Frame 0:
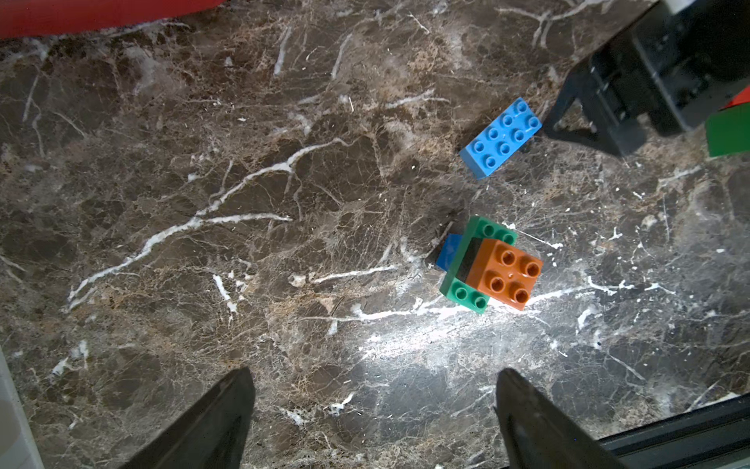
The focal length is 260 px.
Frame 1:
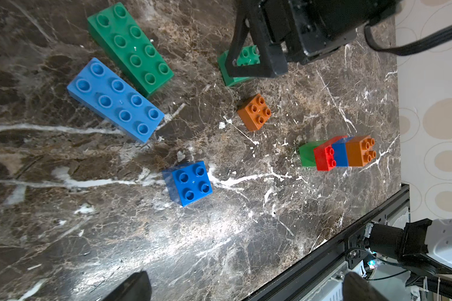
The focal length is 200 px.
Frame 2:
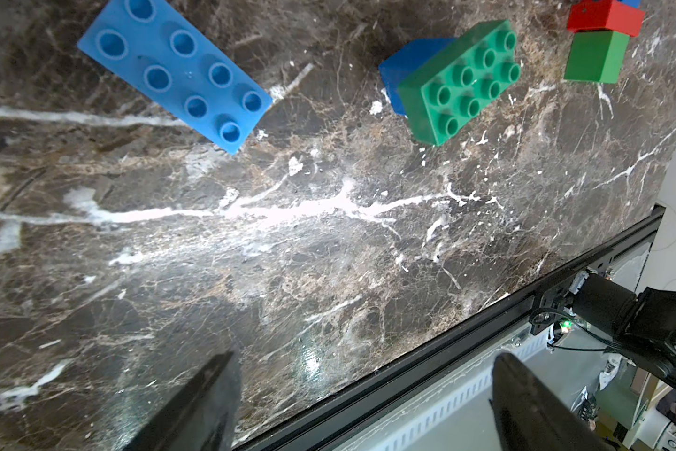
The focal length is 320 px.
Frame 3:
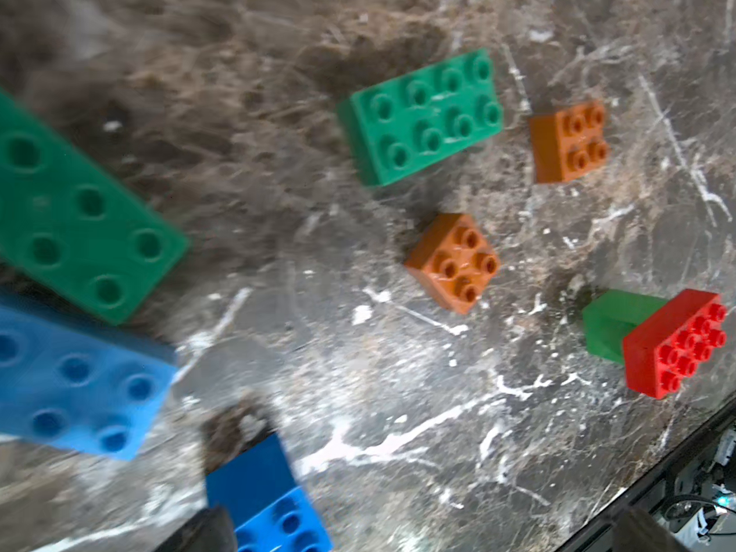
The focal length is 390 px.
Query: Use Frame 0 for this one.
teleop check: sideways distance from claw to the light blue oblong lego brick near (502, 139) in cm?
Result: 11.4 centimetres right.
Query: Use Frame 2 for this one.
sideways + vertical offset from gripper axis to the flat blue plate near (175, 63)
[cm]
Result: 7.4 centimetres left and 7.4 centimetres up.
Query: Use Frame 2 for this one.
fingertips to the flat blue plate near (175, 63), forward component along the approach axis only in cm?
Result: Approximately 7.1 centimetres.
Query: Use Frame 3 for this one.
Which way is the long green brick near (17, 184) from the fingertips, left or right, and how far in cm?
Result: 10.2 centimetres left.
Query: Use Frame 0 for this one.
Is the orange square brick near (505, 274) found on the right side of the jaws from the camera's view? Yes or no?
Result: Yes.
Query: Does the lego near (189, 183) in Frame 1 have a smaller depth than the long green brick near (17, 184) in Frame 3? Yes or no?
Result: No.
